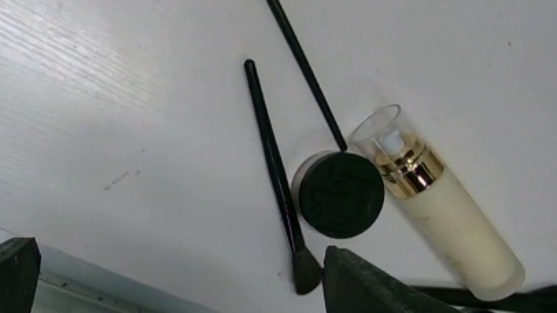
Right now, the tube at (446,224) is thirty centimetres from the gripper tips.
